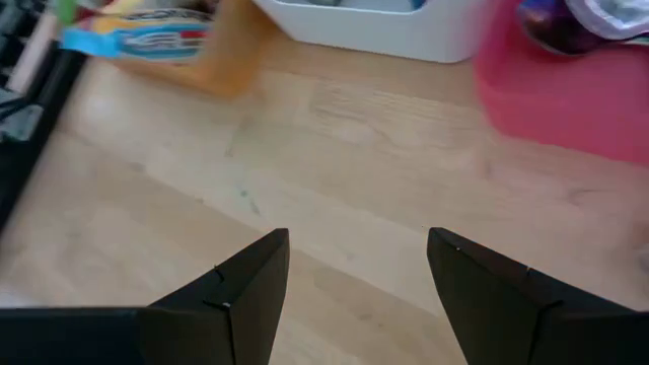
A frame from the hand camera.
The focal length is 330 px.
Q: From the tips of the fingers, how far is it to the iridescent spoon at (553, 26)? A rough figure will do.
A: approx. 8 inches
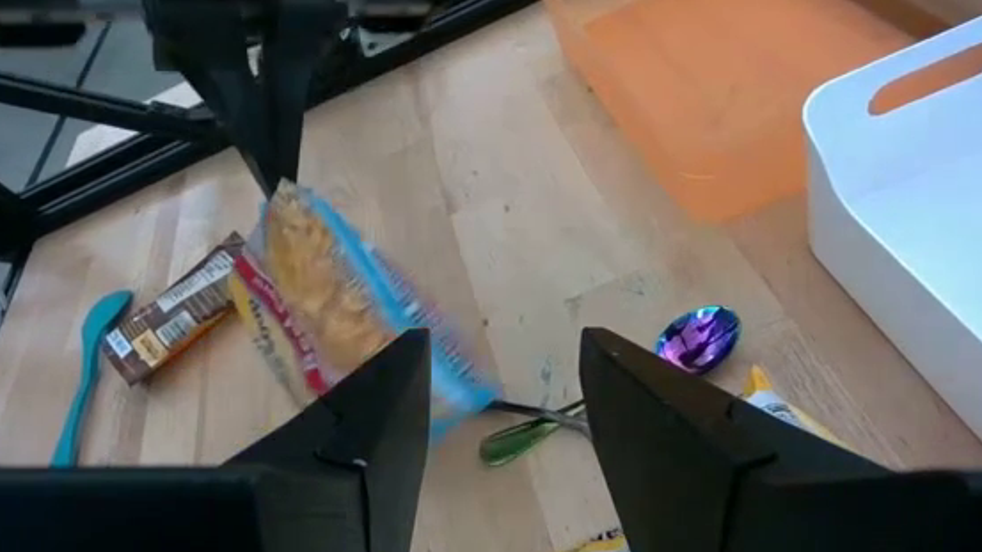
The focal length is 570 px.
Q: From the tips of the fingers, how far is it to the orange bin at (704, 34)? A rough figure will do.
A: approx. 15 inches
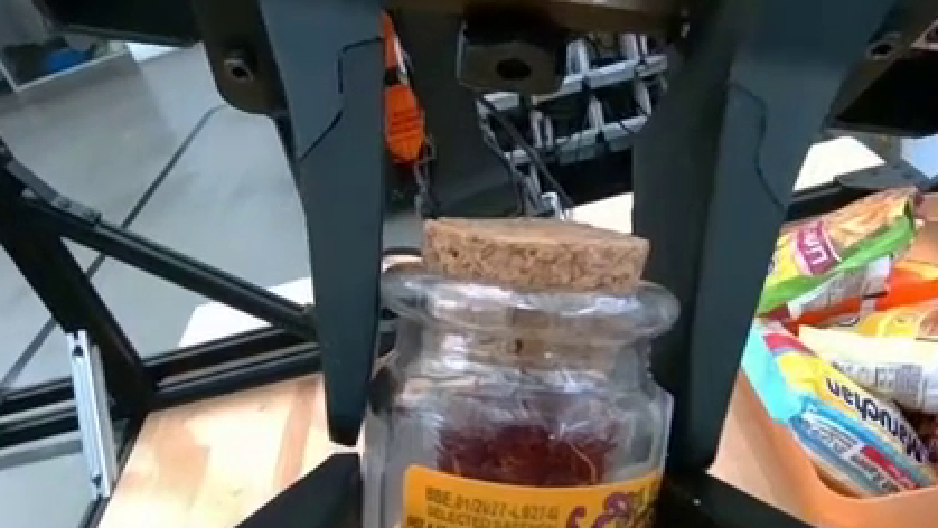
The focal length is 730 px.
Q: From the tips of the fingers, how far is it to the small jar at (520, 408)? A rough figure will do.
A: approx. 1 inch
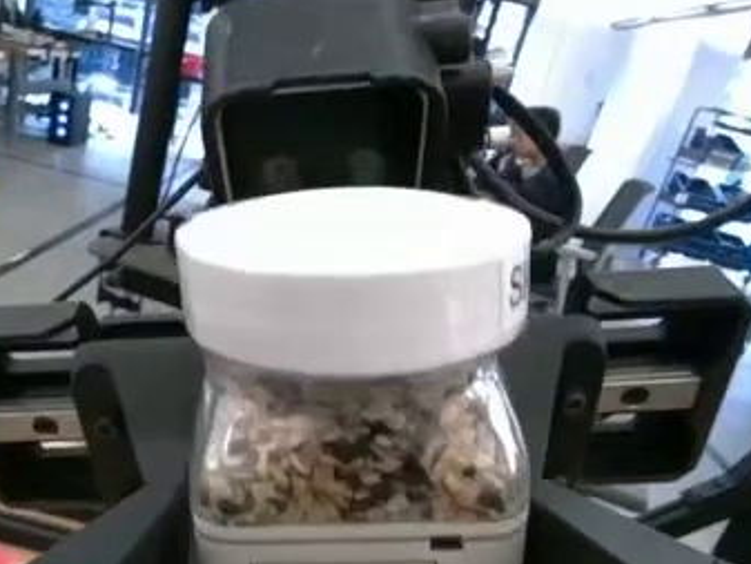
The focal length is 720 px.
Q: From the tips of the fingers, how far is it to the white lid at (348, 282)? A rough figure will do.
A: approx. 2 inches
